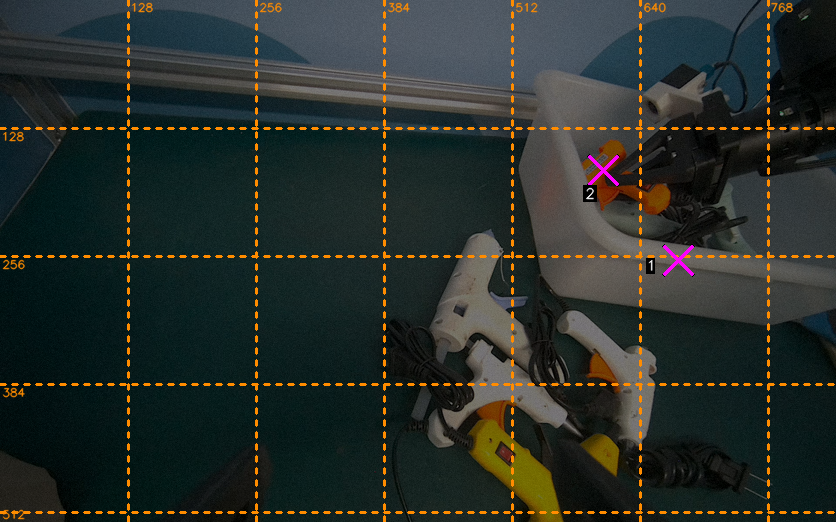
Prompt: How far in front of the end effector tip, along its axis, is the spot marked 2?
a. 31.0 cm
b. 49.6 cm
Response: a

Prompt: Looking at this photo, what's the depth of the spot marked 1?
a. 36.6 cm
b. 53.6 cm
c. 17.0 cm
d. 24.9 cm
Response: d

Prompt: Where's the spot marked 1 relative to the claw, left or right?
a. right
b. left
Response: a

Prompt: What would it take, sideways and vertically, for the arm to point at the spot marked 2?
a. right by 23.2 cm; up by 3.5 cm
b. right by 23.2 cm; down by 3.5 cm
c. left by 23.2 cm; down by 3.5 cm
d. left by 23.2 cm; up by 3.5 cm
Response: a

